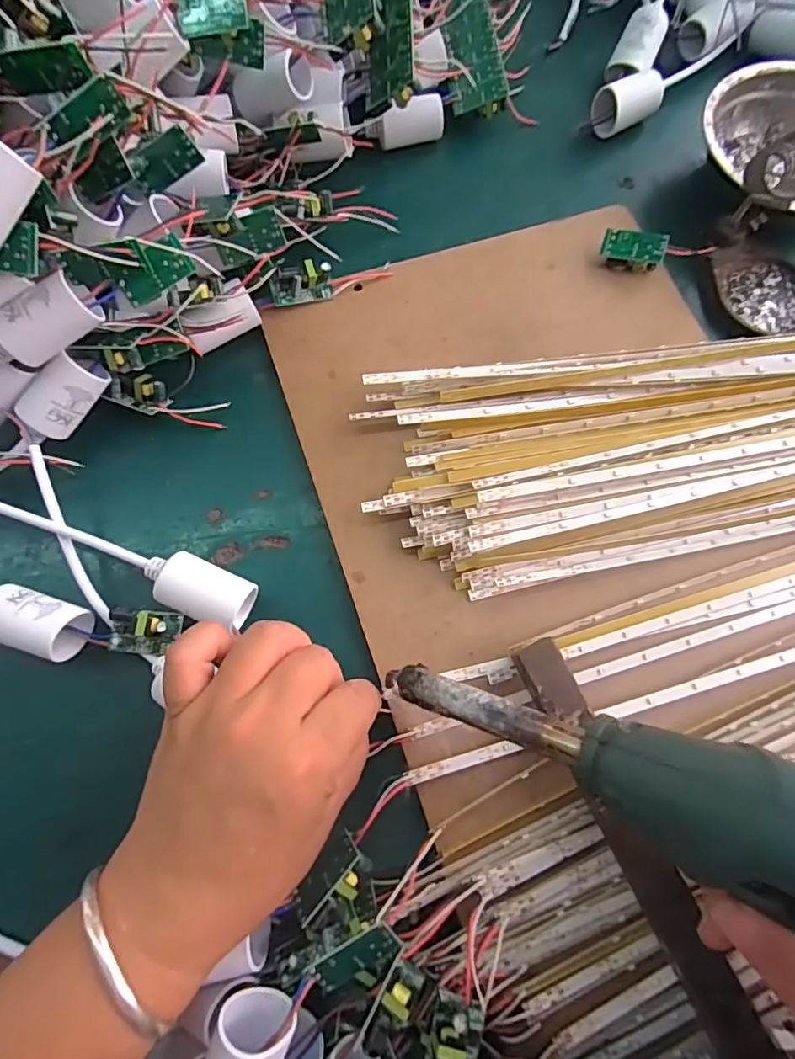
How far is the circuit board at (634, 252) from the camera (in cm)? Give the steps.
Endpoints: (600, 245), (665, 256)
Physical size ~ 4.3 cm
Apparent size = sqrt((665 - 600)**2 + (256 - 245)**2) = 66 px
Focal length ~ 530 px
Distance from the camera = focal length * physical size / apparent size = 530 * 4.3 / 66 = 34.5 cm
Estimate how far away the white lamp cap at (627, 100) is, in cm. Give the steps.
Endpoints: (588, 122), (665, 82)
Physical size ~ 6.3 cm
Apparent size = sqrt((665 - 588)**2 + (122 - 82)**2) = 87 px
Distance from the camera = focal length * physical size / apparent size = 530 * 6.3 / 87 = 38.4 cm
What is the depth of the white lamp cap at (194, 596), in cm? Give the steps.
Endpoints: (146, 564), (251, 612)
Physical size ~ 5.9 cm
Apparent size = sqrt((251 - 146)**2 + (612 - 564)**2) = 115 px
Distance from the camera = focal length * physical size / apparent size = 530 * 5.9 / 115 = 27.2 cm
